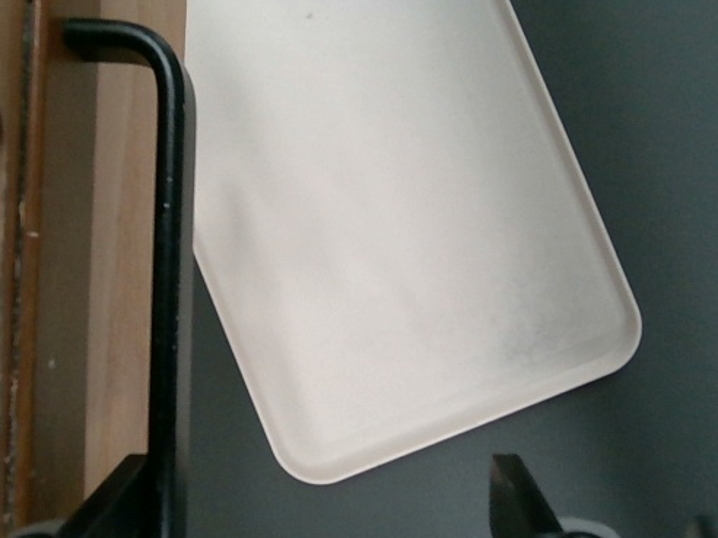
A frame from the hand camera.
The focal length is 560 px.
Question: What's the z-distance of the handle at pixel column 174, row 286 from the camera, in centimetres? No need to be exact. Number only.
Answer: 14

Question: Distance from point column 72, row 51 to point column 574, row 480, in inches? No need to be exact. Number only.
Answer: 16

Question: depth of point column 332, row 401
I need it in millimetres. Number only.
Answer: 402

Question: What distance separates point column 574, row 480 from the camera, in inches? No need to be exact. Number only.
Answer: 16

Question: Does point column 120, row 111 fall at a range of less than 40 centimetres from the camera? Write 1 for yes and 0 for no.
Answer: 1

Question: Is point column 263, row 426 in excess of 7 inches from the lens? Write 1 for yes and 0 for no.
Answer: 1

